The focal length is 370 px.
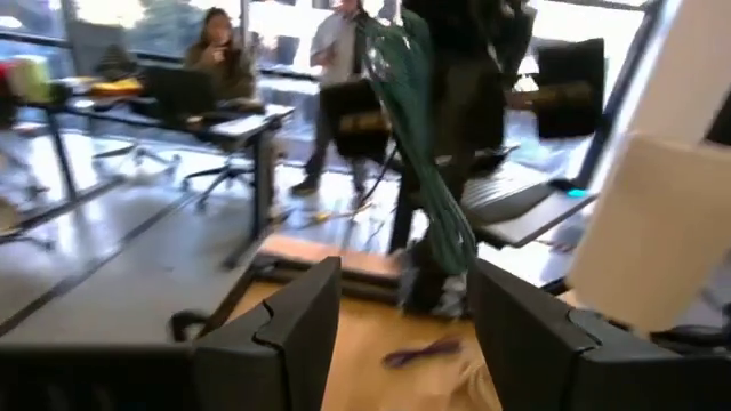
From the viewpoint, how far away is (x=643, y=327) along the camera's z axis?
518 millimetres

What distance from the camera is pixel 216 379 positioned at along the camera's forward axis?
0.04m

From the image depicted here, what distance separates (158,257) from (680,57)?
358.4cm

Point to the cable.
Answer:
(425,148)

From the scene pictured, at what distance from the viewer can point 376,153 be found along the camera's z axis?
303 millimetres

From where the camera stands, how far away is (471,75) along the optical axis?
228 millimetres

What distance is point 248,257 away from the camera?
91.09 inches

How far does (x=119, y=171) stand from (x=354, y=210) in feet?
6.77

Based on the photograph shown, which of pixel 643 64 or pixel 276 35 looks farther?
pixel 276 35

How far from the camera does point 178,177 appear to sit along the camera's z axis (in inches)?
124.05

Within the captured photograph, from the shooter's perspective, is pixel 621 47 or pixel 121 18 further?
pixel 121 18

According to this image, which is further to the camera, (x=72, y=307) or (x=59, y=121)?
(x=59, y=121)

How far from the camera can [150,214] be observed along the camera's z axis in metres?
2.65

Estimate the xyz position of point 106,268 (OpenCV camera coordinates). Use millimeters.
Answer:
(-1474, 335, 2058)

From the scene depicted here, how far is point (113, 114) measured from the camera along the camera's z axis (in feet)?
6.36

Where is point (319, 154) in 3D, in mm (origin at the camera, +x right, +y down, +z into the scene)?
(-409, -450, 3052)

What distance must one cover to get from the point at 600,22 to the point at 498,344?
355.8cm

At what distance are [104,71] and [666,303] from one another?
2.99 m
